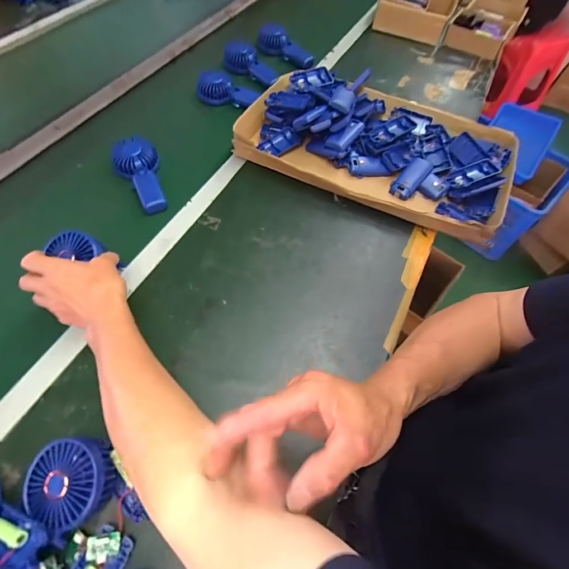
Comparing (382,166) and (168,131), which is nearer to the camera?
(382,166)

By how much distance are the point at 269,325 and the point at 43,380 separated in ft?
1.046

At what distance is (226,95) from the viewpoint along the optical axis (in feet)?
2.657

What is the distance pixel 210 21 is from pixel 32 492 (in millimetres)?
1191

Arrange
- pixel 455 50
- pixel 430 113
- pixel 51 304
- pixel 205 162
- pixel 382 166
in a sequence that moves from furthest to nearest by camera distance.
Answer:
1. pixel 455 50
2. pixel 205 162
3. pixel 430 113
4. pixel 382 166
5. pixel 51 304

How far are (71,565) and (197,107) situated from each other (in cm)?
86.5

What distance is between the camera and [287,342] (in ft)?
1.620

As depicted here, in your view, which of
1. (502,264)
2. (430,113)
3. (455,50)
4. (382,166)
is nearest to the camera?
(382,166)

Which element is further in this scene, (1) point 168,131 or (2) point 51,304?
(1) point 168,131

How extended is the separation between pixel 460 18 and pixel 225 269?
113.1cm

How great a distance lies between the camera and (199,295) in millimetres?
526

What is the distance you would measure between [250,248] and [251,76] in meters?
0.573

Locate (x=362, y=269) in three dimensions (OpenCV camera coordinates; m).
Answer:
(0.134, -0.026, 0.576)

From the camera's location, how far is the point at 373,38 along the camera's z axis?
3.401ft

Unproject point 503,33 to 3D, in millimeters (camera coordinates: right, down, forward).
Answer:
(702, -806, 1071)

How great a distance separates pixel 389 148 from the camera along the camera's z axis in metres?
0.678

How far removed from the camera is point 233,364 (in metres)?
0.474

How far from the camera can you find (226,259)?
56.0cm

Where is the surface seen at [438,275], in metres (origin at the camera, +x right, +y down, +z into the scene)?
(0.564, -0.032, 1.224)

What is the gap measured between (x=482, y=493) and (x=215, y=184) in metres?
0.612

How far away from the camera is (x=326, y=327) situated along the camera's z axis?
0.511m

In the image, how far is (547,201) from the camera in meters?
1.322

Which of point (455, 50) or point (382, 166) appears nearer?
point (382, 166)
